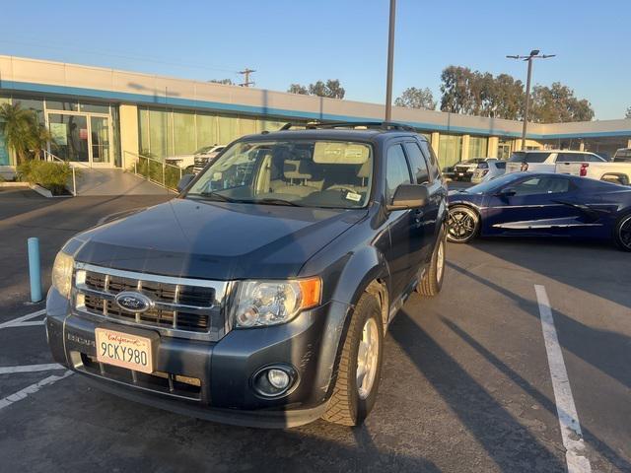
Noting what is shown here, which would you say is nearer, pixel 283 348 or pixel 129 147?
pixel 283 348

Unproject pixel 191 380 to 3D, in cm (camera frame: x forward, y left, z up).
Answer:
(263, 64, -74)

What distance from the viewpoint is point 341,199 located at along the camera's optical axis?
3859mm

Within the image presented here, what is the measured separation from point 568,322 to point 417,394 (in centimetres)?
255

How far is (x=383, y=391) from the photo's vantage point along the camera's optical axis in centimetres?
370

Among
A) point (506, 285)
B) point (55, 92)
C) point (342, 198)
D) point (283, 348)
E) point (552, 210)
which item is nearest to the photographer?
point (283, 348)

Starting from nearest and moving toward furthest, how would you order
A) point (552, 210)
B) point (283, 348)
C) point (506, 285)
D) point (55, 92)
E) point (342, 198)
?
point (283, 348)
point (342, 198)
point (506, 285)
point (552, 210)
point (55, 92)

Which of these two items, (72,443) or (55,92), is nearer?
(72,443)

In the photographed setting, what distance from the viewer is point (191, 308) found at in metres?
2.60

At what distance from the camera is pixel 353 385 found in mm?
2963

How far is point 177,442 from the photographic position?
9.89 ft

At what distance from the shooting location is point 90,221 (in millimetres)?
11609

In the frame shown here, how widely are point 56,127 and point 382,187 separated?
22930mm

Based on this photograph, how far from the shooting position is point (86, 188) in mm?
18094

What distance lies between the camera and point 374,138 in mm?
4289

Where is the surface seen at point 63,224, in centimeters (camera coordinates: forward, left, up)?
(1102, 543, 27)

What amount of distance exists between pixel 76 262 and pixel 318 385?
1.56 m

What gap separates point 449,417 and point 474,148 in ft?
149

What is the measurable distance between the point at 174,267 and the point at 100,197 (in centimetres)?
1535

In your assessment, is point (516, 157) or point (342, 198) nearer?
point (342, 198)

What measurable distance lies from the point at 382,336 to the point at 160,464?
158 centimetres

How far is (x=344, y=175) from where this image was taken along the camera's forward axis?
160 inches

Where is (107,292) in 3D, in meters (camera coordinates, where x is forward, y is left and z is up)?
(2.80, 1.14, -0.31)
